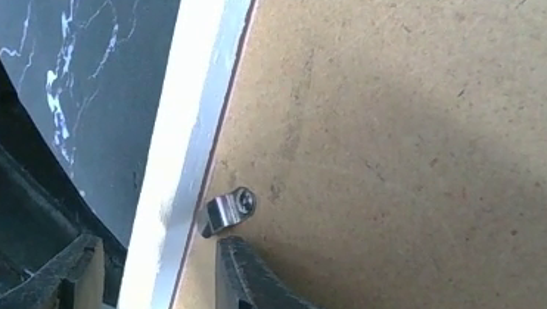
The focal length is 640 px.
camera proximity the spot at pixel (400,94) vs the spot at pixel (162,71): the spot at pixel (400,94)
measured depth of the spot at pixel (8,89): 18 cm
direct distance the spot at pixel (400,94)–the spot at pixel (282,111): 3 cm
